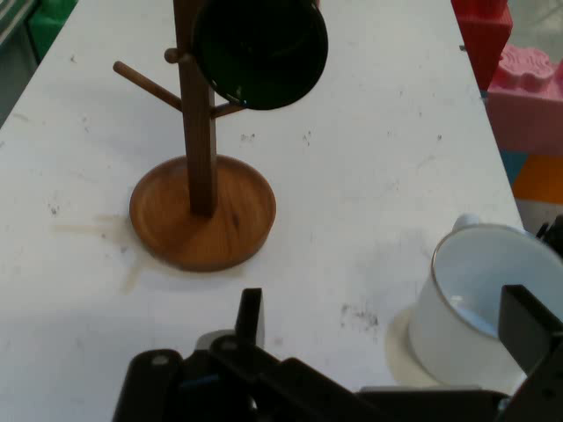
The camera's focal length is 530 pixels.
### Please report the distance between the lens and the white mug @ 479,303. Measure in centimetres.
Approximately 47.7 cm.

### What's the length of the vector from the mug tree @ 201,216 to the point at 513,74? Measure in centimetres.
Roughly 88.5 cm in a straight line.

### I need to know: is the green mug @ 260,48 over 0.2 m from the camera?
yes

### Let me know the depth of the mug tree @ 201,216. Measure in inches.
The depth is 21.1 in.

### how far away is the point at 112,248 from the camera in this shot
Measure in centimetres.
The point at 112,248 sits about 52.3 cm away.

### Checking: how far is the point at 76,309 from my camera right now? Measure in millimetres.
Roughly 476 mm.

